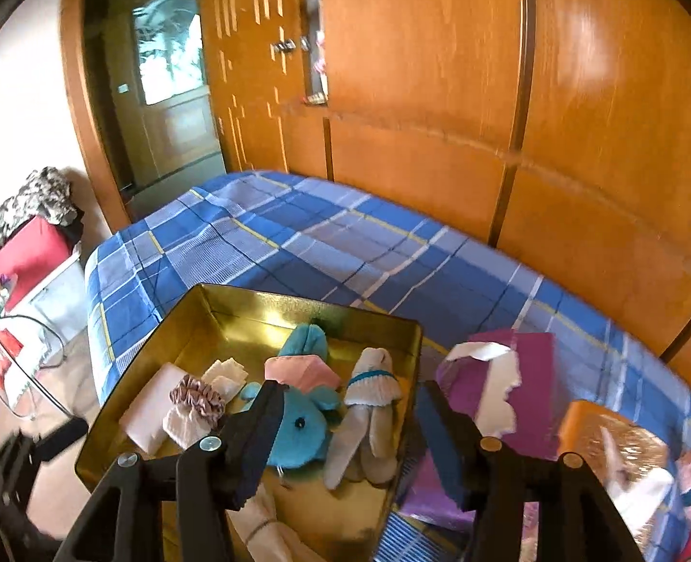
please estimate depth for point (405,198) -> 21.3 inches
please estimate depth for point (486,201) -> 16.6 inches
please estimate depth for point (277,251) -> 18.0 inches
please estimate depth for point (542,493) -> 2.1 inches
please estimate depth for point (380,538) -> 5.2 inches
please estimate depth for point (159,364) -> 11.1 inches
